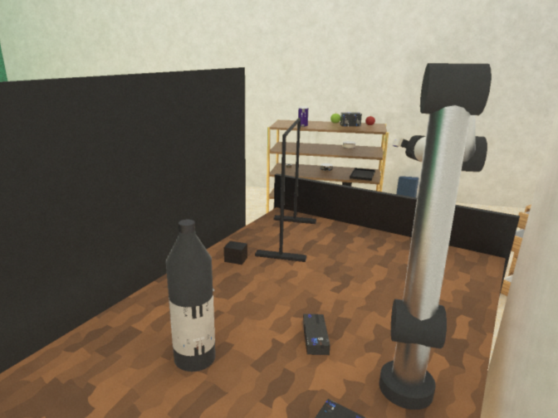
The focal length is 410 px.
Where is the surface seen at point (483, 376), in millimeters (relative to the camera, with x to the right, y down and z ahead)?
(407, 335, 857)

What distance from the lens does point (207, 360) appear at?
832mm

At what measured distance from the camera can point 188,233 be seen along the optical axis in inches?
29.44

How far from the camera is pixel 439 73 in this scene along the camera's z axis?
611mm

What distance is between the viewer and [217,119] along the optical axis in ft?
4.977

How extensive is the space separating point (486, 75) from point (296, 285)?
0.720 metres

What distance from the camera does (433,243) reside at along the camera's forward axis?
68.0 centimetres

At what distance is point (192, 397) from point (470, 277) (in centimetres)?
86.1

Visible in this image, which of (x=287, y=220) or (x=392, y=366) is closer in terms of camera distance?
(x=392, y=366)

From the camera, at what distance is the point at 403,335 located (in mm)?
725

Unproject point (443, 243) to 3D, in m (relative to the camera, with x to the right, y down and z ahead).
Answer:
(0.263, 0.055, 0.683)

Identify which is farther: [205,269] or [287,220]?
[287,220]

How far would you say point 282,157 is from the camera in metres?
1.180

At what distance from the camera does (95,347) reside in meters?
0.876

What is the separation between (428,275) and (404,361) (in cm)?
17.6

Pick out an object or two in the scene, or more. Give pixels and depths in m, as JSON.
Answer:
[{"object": "bottle", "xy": [191, 300], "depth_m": 0.766}, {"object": "block", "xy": [235, 252], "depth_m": 1.238}, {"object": "box", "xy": [315, 334], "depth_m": 0.912}]

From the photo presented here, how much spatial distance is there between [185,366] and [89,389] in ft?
0.612

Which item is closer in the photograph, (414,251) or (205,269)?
(414,251)
